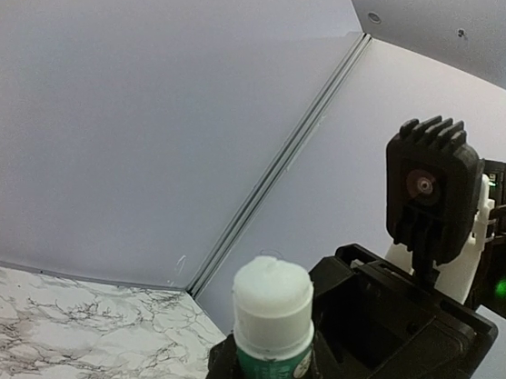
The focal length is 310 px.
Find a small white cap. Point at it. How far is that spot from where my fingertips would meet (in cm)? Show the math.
Where the fingertips would meet: at (275, 346), depth ≈ 9.3 cm
Small white cap: at (272, 287), depth ≈ 6.0 cm
Ahead = object depth − fingertip depth = 6.0 − 9.3 = -3.3 cm
Right of the fingertips ≈ -0.1 cm
Down from the fingertips ≈ -3.3 cm
Distance = √(ahead² + right² + down²) = √((-3.3)² + (-0.1)² + (-3.3)²) = 4.7 cm
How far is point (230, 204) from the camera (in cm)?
81.4
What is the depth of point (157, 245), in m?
0.687
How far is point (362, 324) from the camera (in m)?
0.143
